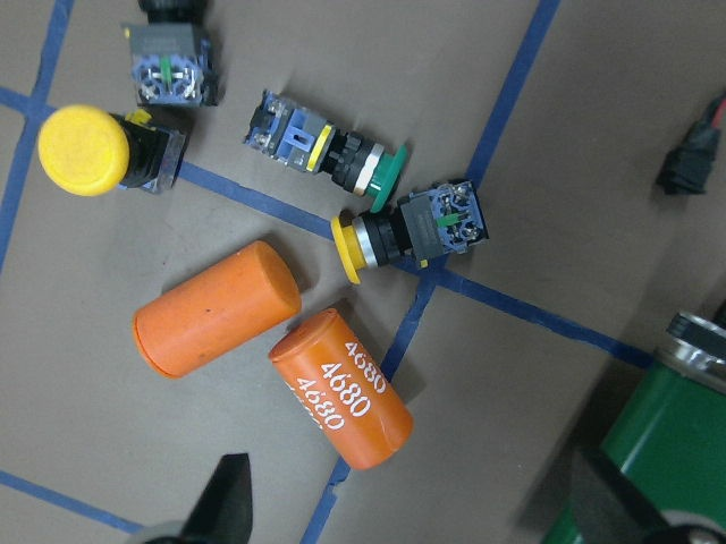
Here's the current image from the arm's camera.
How far off is the spot at pixel 56,270 from whoever took this picture? Round it. Tell me briefly.
Maybe 0.31 meters.

How far off is the spot at pixel 19,138 from whoever took this picture? Round it. Tell me briefly.
Maybe 0.30 meters.

How far off is the spot at pixel 537,484 from whoever took this picture? Round it. Tell me briefly.
Maybe 0.33 meters.

How far off is the spot at pixel 461,134 from whoever took this picture? Round it. Tell me briefly.
Maybe 0.29 meters.

How far off is the spot at pixel 488,195 from whoever took this picture? Round it. Tell me briefly.
Maybe 0.30 meters.

How far off is the spot at pixel 35,96 from whoever took this picture? Round it. Tell me briefly.
Maybe 0.29 meters.

